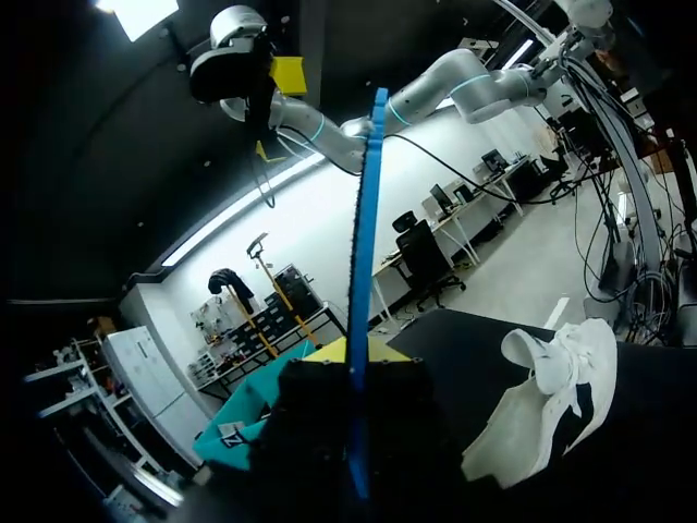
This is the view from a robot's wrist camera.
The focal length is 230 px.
If you measured from the camera, would the spot at pixel (501, 282) or the spot at pixel (235, 288) be closer?
1) the spot at pixel (501, 282)
2) the spot at pixel (235, 288)
1)
If you measured from the camera, would the spot at pixel (290, 92) or the spot at pixel (442, 281) be closer?
1) the spot at pixel (442, 281)
2) the spot at pixel (290, 92)
2)
How far is the spot at pixel (176, 239) from where the picture was taken?
1) 0.4 metres
2) 1.4 metres
3) 0.7 metres
4) 2.8 metres
4)
Estimate the distance between the camera and the spot at pixel (285, 202).
1) 6.4 metres
2) 3.2 metres
2)
